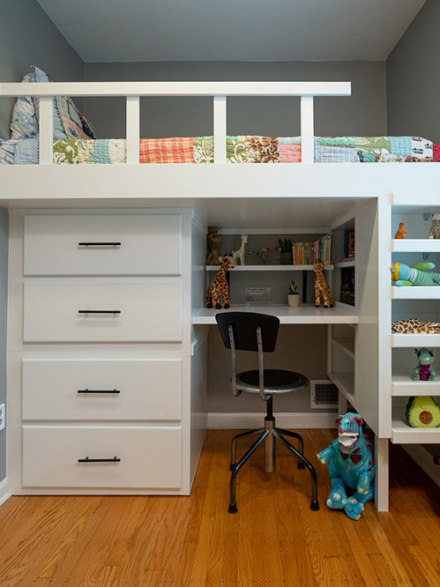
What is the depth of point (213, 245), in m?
2.666
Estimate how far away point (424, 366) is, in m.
1.734
